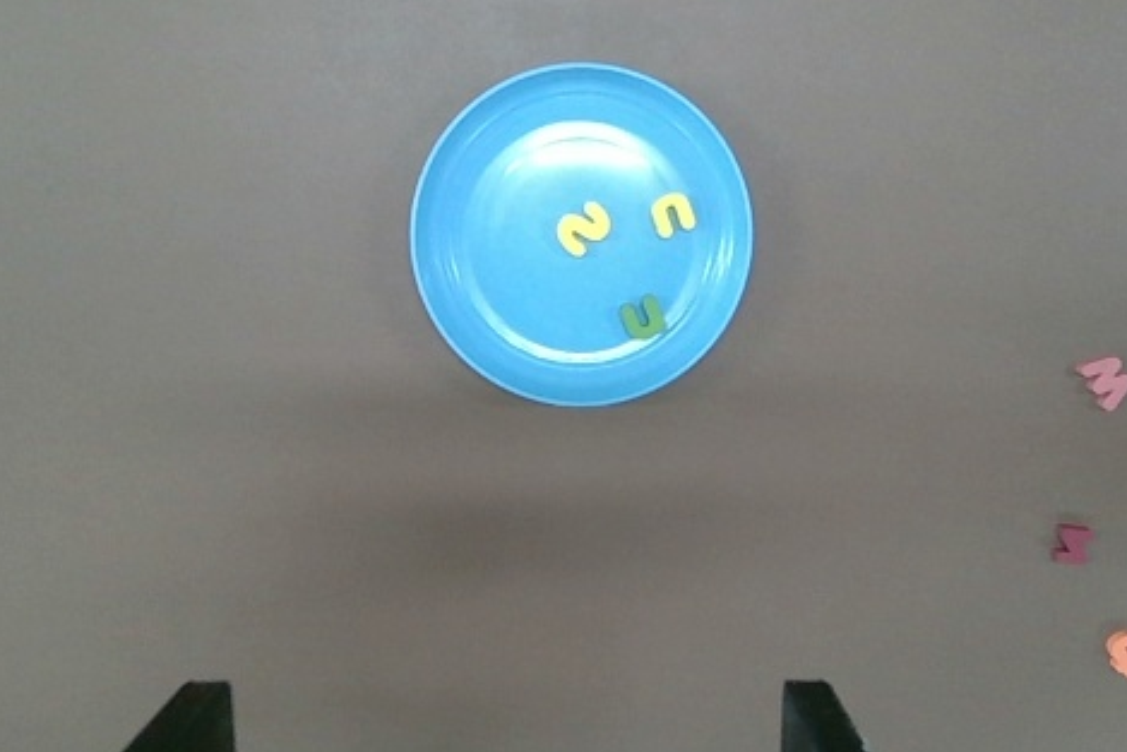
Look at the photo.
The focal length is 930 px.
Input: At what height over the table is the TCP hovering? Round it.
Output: 41 centimeters.
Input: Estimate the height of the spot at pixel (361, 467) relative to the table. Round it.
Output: 0 centimeters.
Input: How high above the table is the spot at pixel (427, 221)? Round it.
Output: 2 centimeters.
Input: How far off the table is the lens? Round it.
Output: 56 centimeters.
